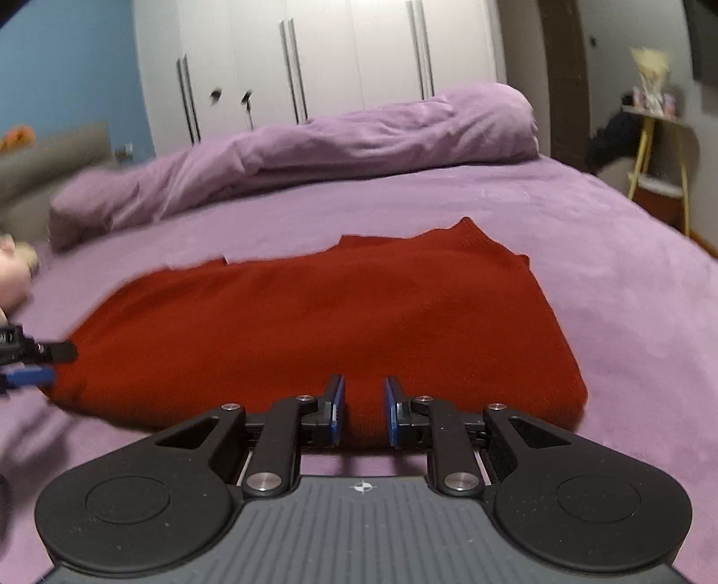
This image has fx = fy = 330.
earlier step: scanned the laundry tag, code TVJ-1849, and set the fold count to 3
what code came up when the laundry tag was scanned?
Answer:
the laundry tag code was TVJ-1849.
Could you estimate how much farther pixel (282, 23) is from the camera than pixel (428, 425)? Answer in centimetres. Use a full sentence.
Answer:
From the viewpoint, pixel (282, 23) is farther than pixel (428, 425) by approximately 142.4 cm.
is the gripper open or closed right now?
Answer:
open
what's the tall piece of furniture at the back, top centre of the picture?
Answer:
wardrobe
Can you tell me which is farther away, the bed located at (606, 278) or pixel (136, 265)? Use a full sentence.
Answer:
Given the bed located at (606, 278) and pixel (136, 265), the farther one from the lens is pixel (136, 265).
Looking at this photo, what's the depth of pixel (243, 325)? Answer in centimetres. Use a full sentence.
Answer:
From where the picture was taken, pixel (243, 325) is about 24.4 cm away.
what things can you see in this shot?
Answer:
there's a folded red-orange cloth on a bed with purple bedding, a white wardrobe, a small side table and a black gripper.
